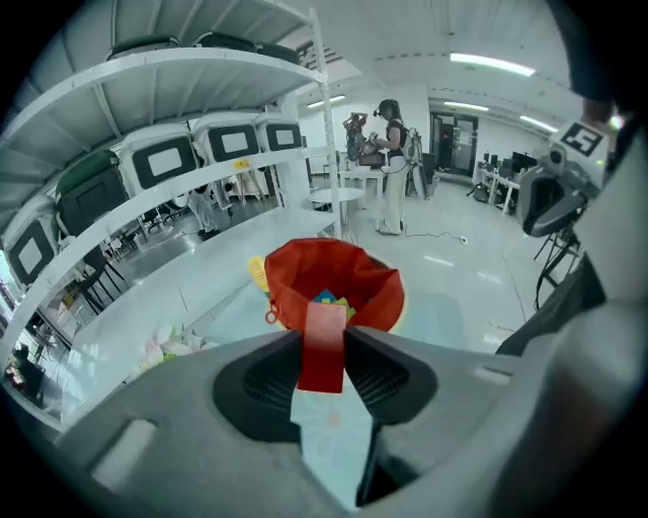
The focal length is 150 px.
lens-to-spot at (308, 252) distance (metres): 0.252
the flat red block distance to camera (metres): 0.107
